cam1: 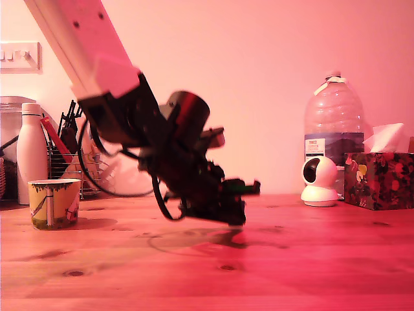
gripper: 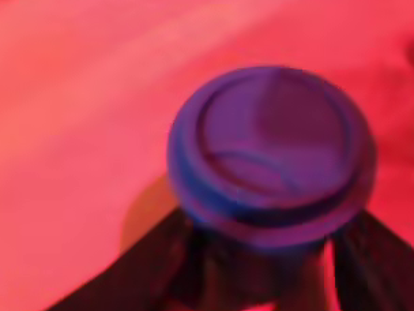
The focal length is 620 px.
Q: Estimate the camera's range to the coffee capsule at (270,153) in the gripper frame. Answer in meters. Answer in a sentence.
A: Judging by eye, the coffee capsule at (270,153) in the gripper frame is 0.099 meters from the camera.
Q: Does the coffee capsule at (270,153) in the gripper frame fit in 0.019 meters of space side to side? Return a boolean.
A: false
